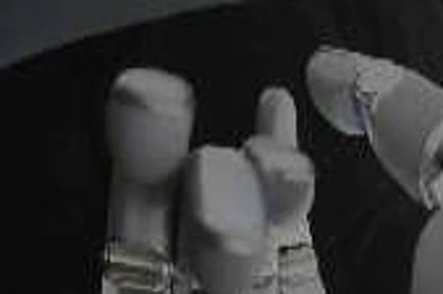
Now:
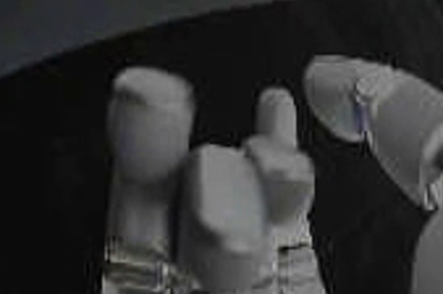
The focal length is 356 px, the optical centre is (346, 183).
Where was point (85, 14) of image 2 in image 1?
[97, 8]
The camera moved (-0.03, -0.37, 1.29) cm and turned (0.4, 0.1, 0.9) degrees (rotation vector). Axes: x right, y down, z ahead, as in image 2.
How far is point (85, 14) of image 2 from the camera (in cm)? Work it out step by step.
Match in image 1: (97, 8)
Lens distortion: too large to triangulate
Depth: about 21.7 cm
